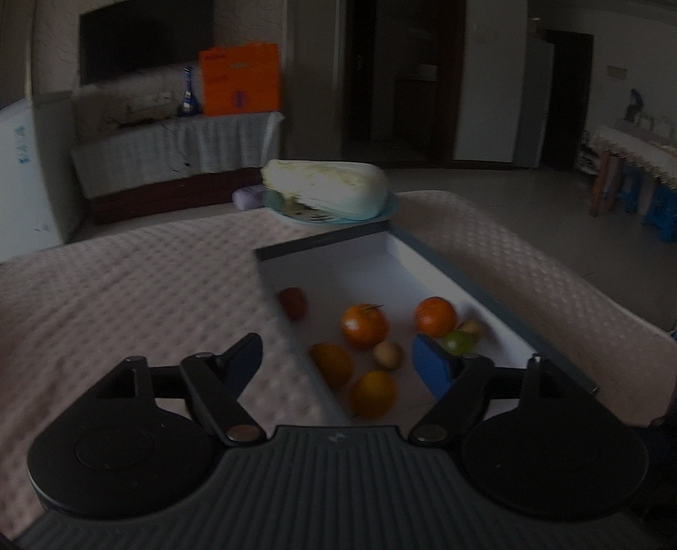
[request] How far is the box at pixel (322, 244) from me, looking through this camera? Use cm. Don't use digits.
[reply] Thirty-six centimetres
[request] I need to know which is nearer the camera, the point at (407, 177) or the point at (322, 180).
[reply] The point at (322, 180)
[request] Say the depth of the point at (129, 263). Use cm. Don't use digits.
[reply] Thirty-seven centimetres
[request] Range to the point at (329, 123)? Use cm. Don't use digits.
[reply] Two hundred three centimetres
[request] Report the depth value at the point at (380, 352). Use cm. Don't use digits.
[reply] Twenty-four centimetres
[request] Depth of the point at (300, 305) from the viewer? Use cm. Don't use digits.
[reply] Twenty-eight centimetres
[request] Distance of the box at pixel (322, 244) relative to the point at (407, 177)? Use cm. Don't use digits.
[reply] Two hundred eighteen centimetres
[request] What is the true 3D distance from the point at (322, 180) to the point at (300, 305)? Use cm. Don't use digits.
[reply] Twenty-three centimetres
